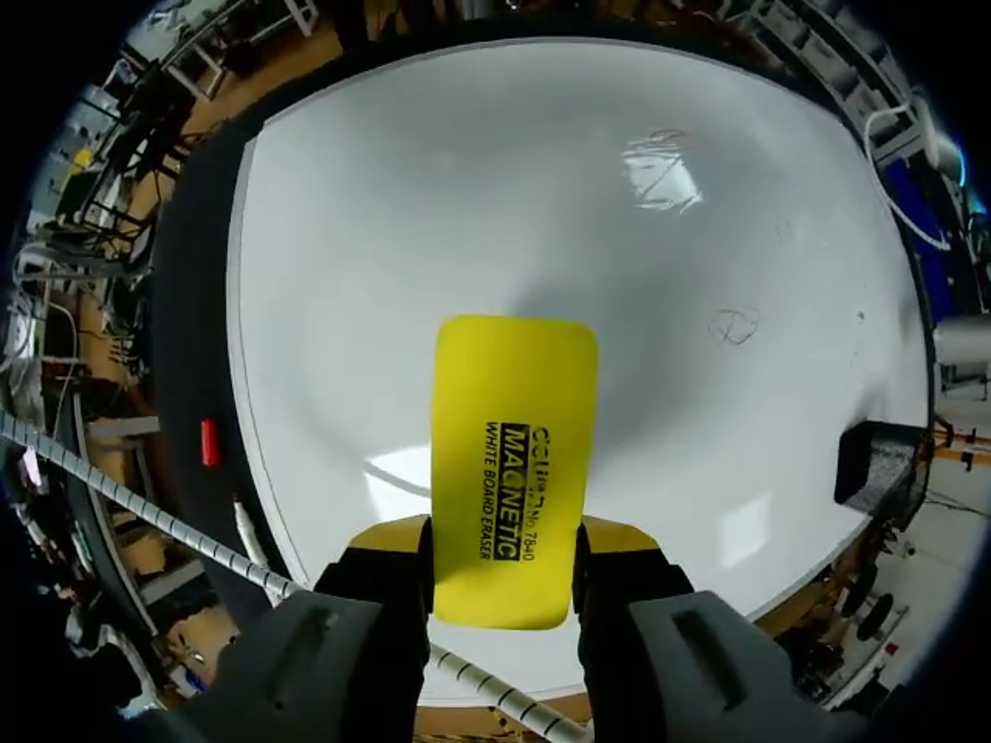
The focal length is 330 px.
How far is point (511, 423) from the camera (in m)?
0.088
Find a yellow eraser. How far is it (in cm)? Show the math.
Location: (514, 378)
Opposite edges: (432, 468), (585, 477)
Apparent span = √((585 − 432)² + (477 − 468)²) = 153 px
Actual span ≈ 4.3 cm
Distance = focal length × actual span ÷ apparent span = 330 × 4.3 ÷ 153 = 9.3 cm
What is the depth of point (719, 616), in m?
0.042
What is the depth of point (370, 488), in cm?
17.9
